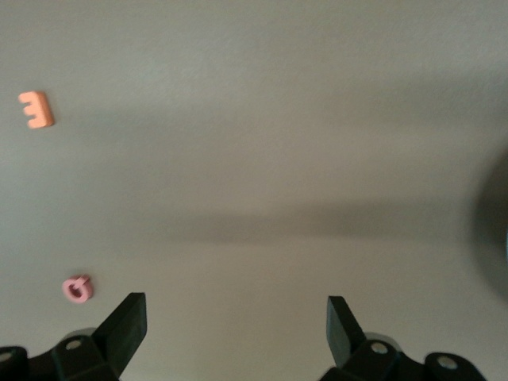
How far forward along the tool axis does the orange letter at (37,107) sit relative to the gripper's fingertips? 0.13 m.
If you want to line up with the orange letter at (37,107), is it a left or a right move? Left.
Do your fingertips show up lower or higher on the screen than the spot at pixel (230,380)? Higher.
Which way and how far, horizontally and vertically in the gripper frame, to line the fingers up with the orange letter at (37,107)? Left: 0.19 m; up: 0.13 m.
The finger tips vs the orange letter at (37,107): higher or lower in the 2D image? Lower.
